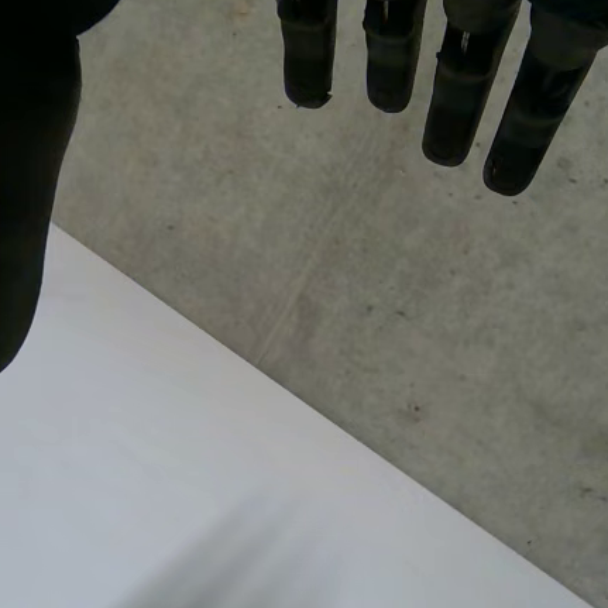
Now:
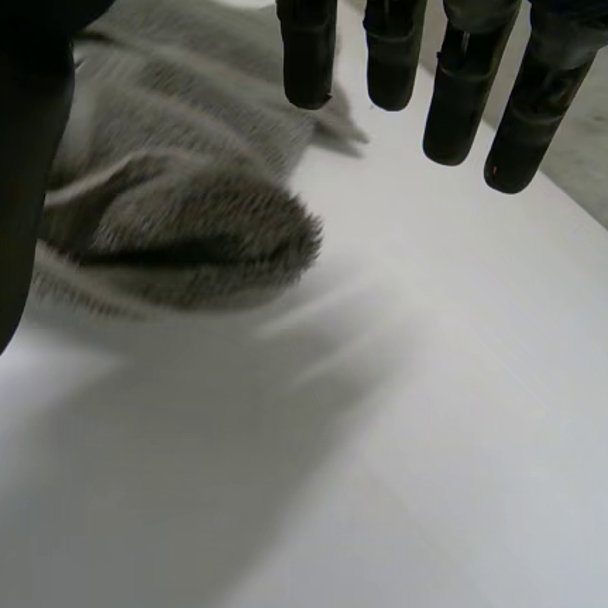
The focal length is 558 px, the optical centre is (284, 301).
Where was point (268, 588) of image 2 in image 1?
out of view
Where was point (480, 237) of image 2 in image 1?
[332, 601]
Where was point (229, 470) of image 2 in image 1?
out of view
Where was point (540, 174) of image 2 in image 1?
[381, 462]
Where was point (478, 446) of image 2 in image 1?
out of view
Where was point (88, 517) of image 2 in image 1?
out of view
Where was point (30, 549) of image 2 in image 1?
out of view
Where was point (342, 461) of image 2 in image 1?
out of view
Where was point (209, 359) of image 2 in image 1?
out of view
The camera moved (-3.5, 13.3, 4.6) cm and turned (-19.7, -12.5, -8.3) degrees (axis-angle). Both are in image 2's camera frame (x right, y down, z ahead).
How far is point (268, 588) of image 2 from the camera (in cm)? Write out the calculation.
Same point in image 1: out of view, so can't triangulate
Depth ≈ 16.0 cm
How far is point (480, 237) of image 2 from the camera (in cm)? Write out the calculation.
Same point in image 1: (332, 601)
Lens distortion: small
With the camera's turn undone = (332, 601) rotated by (19.7, 12.5, 8.3) degrees = (419, 403)
Disparity in y = 403 - 237 = 166 px
Pixels from centre = 403 - 301 = 102 px
Depth = (focal length · move down - pixels from centre · move ahead) / disparity = (558 · 13.3 - 102 · 4.6) / 166 = (7421.4 - 469.2) / 166 = 6952.2 / 166 = 41.9 cm
